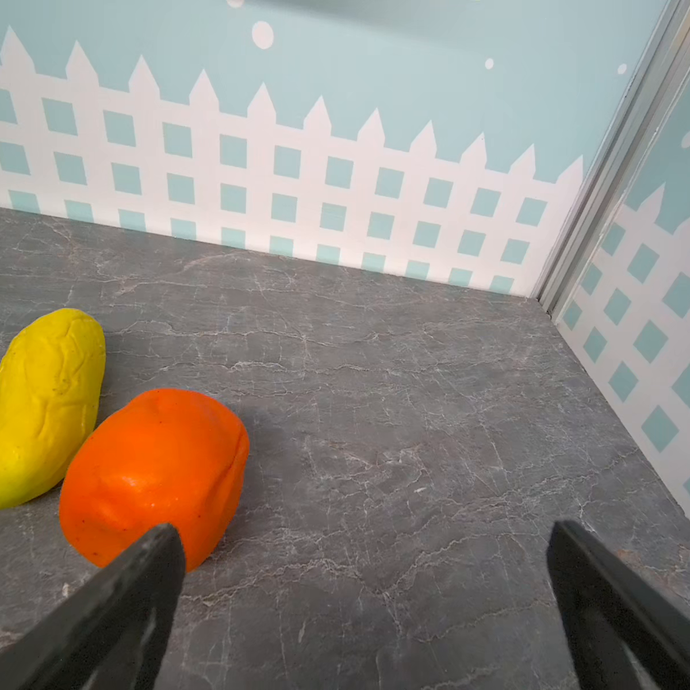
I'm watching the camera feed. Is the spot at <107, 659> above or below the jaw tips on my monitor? The spot at <107, 659> appears below the jaw tips in the image.
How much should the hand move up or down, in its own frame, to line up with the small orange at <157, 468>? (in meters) Move the gripper 0.030 m down.
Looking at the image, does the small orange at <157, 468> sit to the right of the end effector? Nope
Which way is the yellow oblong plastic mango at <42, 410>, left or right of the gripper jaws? Left, that's it.
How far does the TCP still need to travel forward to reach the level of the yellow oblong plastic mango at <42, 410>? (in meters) Around 0.093 m to go.
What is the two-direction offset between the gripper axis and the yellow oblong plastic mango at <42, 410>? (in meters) Move 0.157 m left and 0.032 m down.
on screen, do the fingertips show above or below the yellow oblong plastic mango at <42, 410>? The fingertips appear below the yellow oblong plastic mango at <42, 410> in the photo.
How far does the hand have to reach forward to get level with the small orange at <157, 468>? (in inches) 2.2 in forward.
